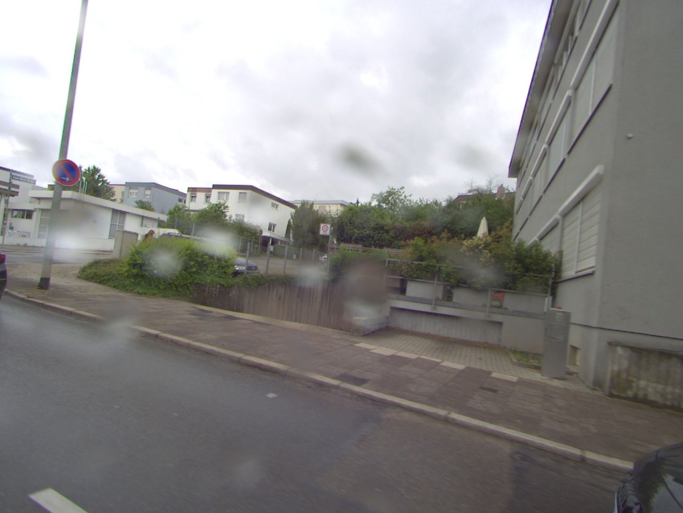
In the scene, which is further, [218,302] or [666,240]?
[218,302]

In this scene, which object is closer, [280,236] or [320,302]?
[320,302]

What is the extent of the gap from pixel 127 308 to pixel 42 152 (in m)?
3.96

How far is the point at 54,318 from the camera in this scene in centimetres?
715

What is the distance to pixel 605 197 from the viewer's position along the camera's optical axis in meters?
7.43

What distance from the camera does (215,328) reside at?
7917 millimetres

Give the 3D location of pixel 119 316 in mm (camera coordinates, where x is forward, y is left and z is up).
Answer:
(7665, 4129, -1082)

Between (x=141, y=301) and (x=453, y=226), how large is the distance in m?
24.1

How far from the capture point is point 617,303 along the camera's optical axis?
6865mm

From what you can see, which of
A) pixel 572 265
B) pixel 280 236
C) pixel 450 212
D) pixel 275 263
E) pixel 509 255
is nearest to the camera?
pixel 572 265

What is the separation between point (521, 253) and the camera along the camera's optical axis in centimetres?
1063

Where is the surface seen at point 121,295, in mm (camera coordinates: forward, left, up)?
(10596, 5651, -966)

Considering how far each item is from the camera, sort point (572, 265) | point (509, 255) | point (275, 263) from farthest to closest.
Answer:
point (275, 263) > point (509, 255) > point (572, 265)

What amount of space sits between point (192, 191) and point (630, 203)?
190ft

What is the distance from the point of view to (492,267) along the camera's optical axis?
35.3 ft

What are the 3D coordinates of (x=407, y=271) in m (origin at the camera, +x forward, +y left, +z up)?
(11.53, -1.78, -0.38)

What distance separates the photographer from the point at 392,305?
467 inches

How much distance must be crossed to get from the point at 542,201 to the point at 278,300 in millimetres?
10319

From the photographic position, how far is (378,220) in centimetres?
3453

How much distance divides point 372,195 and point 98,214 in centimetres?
4424

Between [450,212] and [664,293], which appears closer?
[664,293]

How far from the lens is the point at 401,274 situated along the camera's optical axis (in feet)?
39.2

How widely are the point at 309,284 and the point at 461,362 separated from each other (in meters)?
12.0
